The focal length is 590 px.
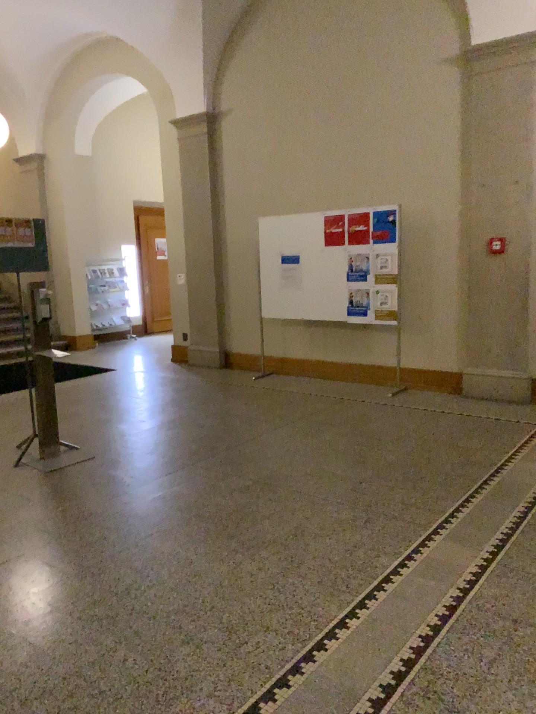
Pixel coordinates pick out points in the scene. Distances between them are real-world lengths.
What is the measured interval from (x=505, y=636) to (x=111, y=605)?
1.59m

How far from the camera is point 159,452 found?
451 centimetres

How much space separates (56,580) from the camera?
108 inches

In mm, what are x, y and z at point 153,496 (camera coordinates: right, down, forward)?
(-703, 915, 3682)

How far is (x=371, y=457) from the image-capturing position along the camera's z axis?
4.22m

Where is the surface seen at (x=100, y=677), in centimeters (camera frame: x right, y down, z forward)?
(-59, 116, 210)

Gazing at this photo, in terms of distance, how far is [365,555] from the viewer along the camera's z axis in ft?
9.43

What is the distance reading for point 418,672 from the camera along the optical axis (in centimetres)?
207

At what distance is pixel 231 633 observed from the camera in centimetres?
232

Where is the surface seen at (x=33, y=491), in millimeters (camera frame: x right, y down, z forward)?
(-1515, 921, 3854)

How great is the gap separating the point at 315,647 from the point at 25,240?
3.61 metres

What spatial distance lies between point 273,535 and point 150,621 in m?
0.89

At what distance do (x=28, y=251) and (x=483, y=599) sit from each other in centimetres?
385

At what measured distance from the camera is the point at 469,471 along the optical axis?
387cm

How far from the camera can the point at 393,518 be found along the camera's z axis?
3256 mm

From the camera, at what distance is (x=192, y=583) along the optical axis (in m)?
2.69

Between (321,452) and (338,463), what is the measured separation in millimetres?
262

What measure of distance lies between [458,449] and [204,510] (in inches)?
76.3
